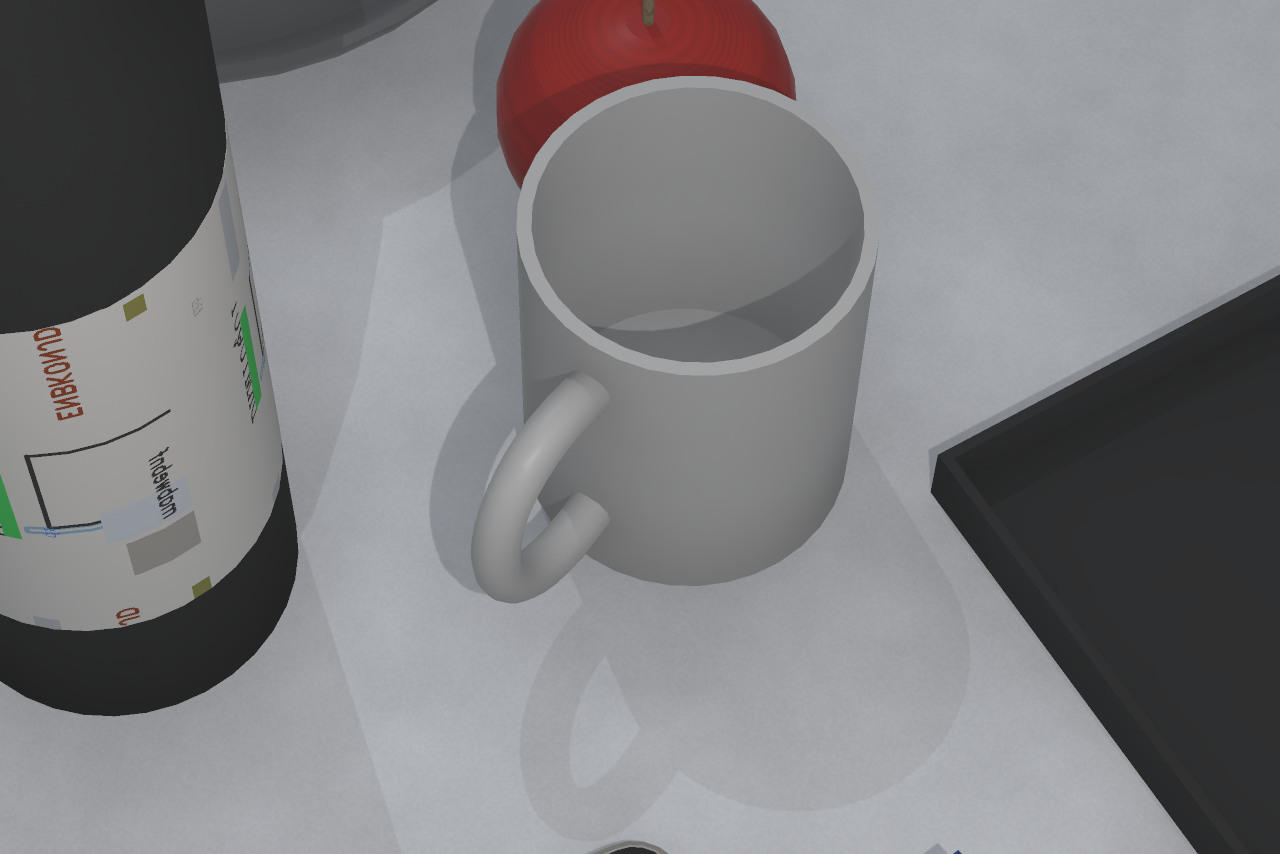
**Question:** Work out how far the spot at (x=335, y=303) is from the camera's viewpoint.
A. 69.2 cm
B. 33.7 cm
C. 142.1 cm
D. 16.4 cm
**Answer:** A

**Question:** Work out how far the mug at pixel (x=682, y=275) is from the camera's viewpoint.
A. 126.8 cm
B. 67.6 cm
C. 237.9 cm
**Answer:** B

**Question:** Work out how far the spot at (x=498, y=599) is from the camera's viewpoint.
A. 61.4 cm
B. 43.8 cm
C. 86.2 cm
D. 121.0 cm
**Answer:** A

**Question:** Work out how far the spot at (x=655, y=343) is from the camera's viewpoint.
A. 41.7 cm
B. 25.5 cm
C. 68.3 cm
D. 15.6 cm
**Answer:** C

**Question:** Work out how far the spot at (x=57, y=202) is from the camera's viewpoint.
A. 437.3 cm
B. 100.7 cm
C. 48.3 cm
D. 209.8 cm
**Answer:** C

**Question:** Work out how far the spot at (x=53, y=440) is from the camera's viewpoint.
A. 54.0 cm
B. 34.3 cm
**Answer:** A

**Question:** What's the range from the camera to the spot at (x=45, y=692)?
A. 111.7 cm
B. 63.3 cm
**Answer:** B

